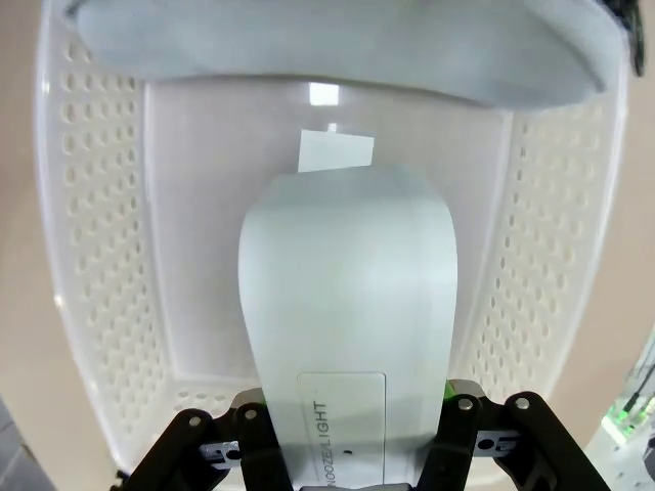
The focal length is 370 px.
depth at the box at (225, 153) ... 173 mm
depth at the white label at (336, 151) ... 173 mm
depth at point (646, 214) ... 193 mm
depth at the basket floor at (206, 255) ... 191 mm
depth at point (377, 314) ... 78 mm
depth at point (635, 329) ... 229 mm
